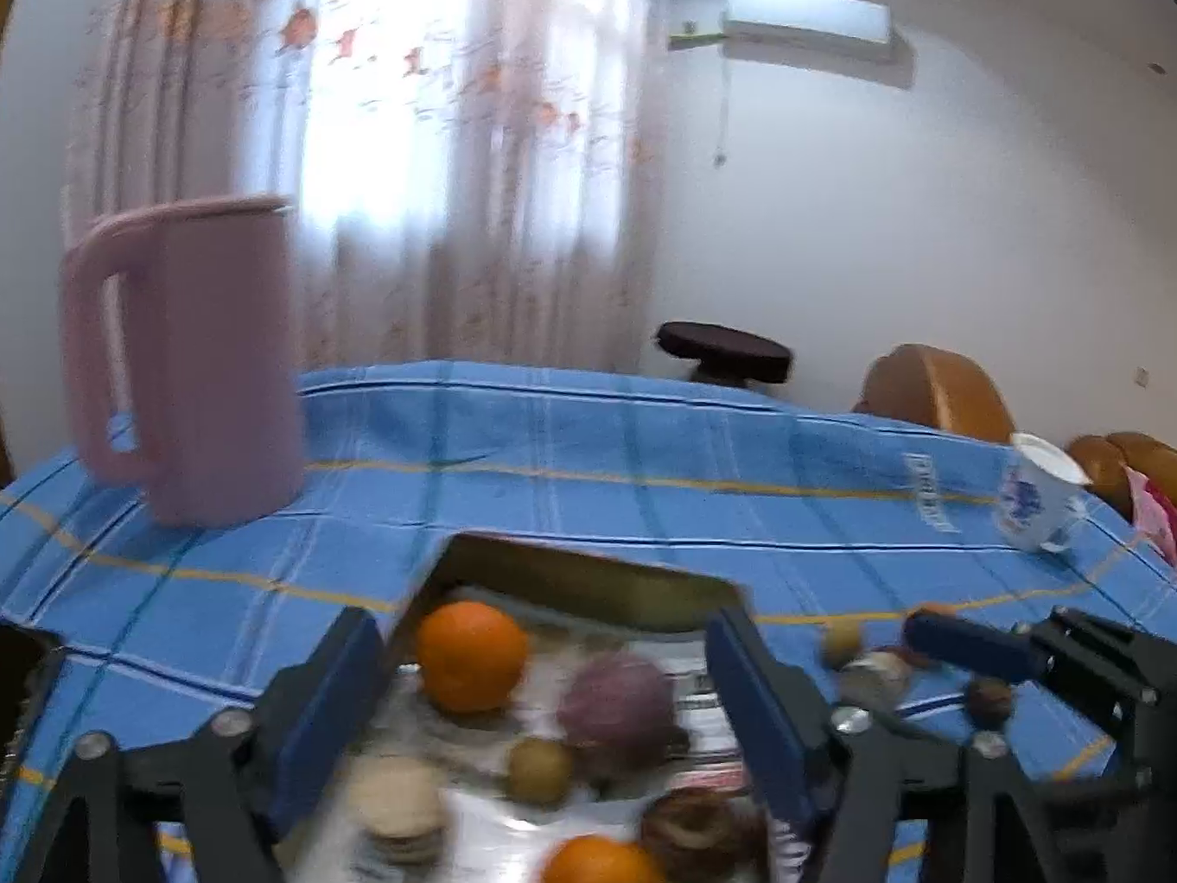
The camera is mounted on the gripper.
Which way would a fan aimed from the orange at (470, 648) at the pink jug push the air, right or left as seen by the camera?
Left.

If the photo were rotated 180 degrees, would the pink jug be to the right or left of the orange at (470, 648)?
Right.

Turn the image a quarter turn counterclockwise. Which of the orange at (470, 648) or the pink jug would then be further right?
The orange.

